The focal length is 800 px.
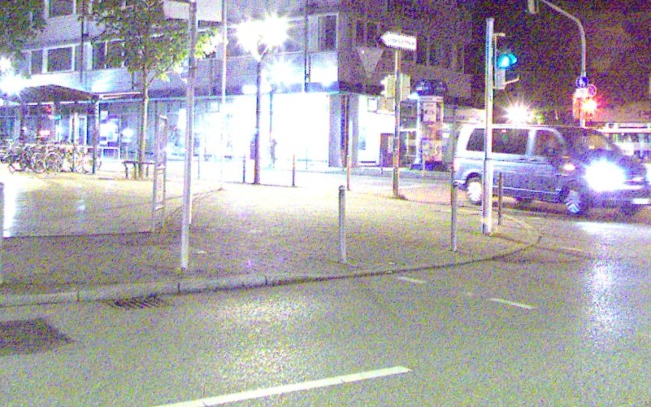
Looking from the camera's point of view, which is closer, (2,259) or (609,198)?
(2,259)

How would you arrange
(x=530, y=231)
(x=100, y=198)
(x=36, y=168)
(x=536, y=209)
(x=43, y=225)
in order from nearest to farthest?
(x=43, y=225), (x=530, y=231), (x=100, y=198), (x=536, y=209), (x=36, y=168)

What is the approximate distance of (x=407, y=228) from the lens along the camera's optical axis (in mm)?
12754

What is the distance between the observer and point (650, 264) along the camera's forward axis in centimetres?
1028

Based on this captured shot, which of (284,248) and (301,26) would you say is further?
(301,26)

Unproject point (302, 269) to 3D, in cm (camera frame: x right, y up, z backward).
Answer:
(-26, -68, -889)

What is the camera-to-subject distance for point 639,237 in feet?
43.0

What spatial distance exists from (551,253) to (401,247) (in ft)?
6.37

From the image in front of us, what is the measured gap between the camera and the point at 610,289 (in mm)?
8294

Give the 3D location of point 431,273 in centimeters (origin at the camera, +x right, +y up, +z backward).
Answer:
(113, -71, -894)

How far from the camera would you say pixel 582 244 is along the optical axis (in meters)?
12.0

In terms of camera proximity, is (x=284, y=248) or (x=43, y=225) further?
(x=43, y=225)

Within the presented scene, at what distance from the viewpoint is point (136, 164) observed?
22.6m

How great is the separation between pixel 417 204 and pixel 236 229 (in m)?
6.13

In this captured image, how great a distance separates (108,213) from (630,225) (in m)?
9.20

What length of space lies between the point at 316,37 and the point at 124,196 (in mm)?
24838

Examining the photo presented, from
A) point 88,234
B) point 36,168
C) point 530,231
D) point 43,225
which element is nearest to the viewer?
point 88,234

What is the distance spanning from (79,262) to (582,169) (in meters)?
12.3

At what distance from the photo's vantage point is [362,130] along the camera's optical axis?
136 feet

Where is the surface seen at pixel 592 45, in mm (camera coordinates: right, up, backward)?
(15822, 9077, -48749)

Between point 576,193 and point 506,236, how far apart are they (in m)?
6.02

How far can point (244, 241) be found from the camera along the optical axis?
10.7 metres

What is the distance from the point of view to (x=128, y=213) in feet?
41.4
